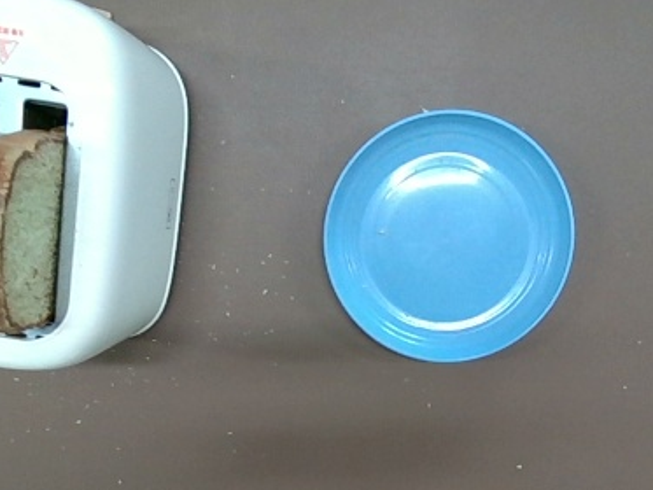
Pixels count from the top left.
The blue plate at (450, 216) and the slice at (20, 168) sit about 32.6 centimetres from each other.
The real width of the blue plate at (450, 216) is roughly 19.7 centimetres.
In terms of distance to the camera, between the blue plate at (450, 216) and the slice at (20, 168) the larger belongs to the blue plate.
